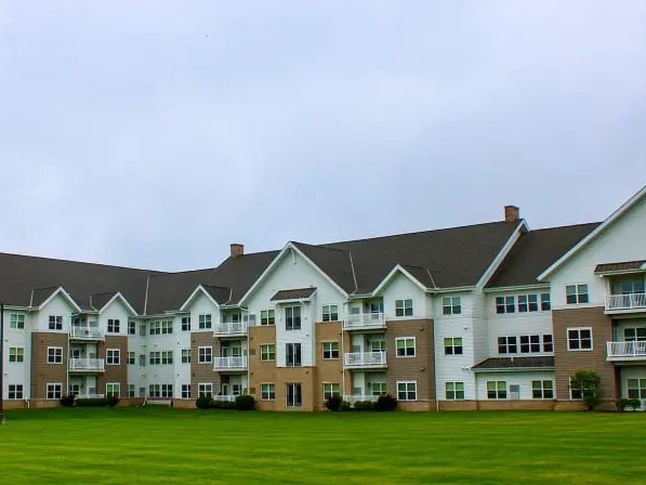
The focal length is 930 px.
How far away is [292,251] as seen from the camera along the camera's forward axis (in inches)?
2672

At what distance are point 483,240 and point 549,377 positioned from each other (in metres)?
11.0

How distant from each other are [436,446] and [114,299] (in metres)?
56.3

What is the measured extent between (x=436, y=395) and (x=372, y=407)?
4.12 metres

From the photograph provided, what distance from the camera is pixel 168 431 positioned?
3630 cm

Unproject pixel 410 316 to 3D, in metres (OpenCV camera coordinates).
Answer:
(5.67, 4.82, 61.54)

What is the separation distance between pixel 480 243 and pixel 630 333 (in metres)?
12.4

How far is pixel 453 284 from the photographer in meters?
60.2

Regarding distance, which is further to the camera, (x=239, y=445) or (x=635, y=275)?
(x=635, y=275)

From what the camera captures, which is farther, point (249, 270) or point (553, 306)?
point (249, 270)

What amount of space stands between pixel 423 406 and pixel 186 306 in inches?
918

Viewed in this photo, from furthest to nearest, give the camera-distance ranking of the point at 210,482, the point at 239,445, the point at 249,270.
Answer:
the point at 249,270
the point at 239,445
the point at 210,482

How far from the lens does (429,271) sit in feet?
205

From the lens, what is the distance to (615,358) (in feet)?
173

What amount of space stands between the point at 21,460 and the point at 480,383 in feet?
131

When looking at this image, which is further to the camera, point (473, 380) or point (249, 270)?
point (249, 270)

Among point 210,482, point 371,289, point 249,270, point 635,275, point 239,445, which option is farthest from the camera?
point 249,270

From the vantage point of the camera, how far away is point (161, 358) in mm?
78542

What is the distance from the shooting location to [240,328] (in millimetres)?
70724

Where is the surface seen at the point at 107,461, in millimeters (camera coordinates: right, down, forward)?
(-5171, 5264, 22314)

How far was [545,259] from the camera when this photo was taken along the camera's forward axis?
196 feet

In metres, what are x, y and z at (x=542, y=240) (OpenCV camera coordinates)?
(14.35, -0.12, 62.40)

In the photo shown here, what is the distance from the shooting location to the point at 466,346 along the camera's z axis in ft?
195
